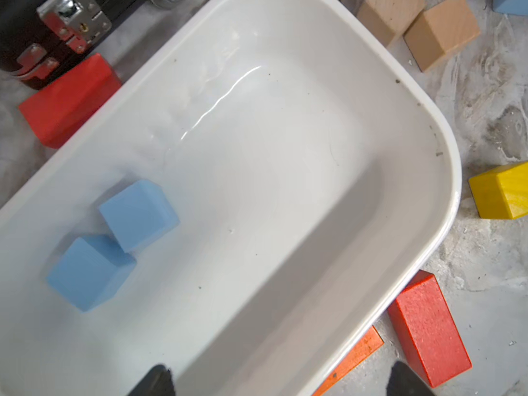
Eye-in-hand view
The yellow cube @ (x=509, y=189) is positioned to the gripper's right.
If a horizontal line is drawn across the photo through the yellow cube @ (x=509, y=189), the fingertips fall below it.
